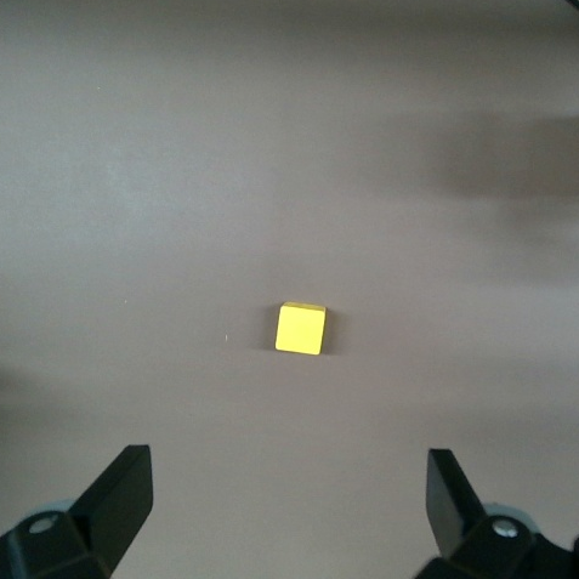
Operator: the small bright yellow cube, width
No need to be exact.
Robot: about 5 cm
